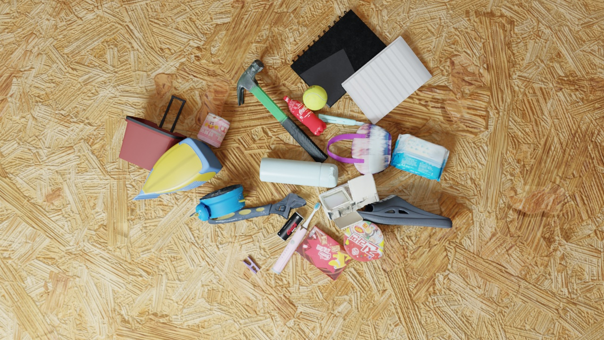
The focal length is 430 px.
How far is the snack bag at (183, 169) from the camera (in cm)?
112.4
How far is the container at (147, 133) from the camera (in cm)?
115.5
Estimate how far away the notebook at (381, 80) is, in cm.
118.8
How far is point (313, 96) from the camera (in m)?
1.127
